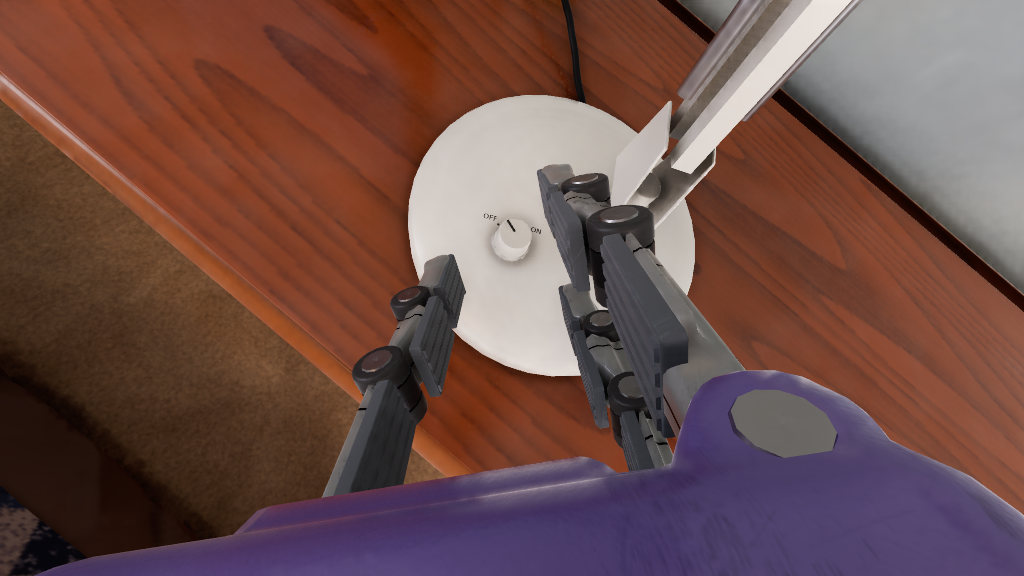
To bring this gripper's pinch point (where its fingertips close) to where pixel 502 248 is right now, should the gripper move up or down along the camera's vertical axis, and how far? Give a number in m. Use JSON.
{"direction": "up", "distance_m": 0.022}

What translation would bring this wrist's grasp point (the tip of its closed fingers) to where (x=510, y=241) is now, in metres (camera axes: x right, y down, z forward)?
(0.002, -0.026, 0.068)

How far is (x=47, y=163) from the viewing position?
90.3 cm

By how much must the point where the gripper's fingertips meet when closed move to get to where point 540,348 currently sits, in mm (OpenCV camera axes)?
(20, 38, 77)

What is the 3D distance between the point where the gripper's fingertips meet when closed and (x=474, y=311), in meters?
0.079

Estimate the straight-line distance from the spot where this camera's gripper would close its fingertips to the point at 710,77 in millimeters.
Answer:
124

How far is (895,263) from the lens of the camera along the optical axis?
1.151ft

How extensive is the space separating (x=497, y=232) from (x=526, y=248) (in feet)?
0.065

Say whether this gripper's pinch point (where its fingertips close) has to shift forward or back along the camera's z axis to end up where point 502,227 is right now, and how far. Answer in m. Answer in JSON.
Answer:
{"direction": "forward", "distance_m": 0.069}

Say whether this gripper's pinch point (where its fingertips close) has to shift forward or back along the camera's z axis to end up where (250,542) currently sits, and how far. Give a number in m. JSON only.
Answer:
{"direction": "back", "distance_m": 0.114}

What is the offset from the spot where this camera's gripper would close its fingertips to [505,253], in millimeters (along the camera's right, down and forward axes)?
(-1, -20, 74)

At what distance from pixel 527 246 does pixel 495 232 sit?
0.024 meters

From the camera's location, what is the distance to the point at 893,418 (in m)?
0.306

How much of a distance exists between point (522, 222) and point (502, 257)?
0.96 inches

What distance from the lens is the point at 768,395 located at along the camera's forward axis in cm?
3.5

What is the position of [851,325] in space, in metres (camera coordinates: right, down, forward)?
(0.297, 0.033, 0.321)

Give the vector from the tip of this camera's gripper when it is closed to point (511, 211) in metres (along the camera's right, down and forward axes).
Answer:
(0.002, -0.049, 0.091)

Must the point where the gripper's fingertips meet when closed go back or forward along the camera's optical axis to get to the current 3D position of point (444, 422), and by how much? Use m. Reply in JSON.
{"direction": "forward", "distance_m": 0.085}

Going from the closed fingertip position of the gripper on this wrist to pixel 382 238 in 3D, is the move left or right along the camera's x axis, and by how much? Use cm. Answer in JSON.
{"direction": "left", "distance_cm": 8.7}

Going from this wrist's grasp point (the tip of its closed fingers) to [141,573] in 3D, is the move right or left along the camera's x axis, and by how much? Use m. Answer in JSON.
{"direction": "left", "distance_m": 0.030}
